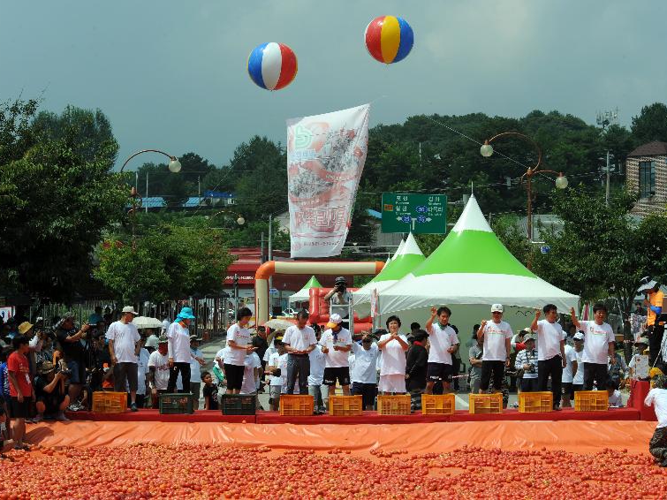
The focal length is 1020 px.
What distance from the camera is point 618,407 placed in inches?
637

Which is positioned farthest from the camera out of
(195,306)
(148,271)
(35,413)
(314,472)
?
(195,306)

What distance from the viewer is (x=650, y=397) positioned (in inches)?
529

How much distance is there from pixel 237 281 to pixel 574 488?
181 ft

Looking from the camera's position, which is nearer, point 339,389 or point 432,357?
point 432,357

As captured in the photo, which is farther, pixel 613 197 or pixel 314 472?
pixel 613 197

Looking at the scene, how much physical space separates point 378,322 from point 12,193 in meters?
8.36

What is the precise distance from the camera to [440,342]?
16.2 metres

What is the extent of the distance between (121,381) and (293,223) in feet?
20.8

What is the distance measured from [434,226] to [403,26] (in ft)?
70.0

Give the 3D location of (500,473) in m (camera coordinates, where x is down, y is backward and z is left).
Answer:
(2.80, -12.84, -2.10)

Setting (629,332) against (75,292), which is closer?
(75,292)

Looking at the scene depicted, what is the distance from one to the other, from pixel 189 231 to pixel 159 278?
46.3ft

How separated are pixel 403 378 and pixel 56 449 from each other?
535cm

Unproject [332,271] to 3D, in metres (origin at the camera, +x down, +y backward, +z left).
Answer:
(0.83, -39.47, 0.03)

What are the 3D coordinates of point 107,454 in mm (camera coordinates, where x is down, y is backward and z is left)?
(2839, -14266, 3139)

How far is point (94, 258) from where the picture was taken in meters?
39.3

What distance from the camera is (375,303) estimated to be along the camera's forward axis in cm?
2111

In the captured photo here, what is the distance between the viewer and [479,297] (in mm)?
20101

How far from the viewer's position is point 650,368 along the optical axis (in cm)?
1686

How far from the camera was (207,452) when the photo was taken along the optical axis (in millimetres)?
14121

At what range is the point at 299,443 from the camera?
48.5 feet

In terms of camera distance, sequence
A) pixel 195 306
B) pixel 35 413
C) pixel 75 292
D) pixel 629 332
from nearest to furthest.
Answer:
pixel 35 413
pixel 75 292
pixel 629 332
pixel 195 306
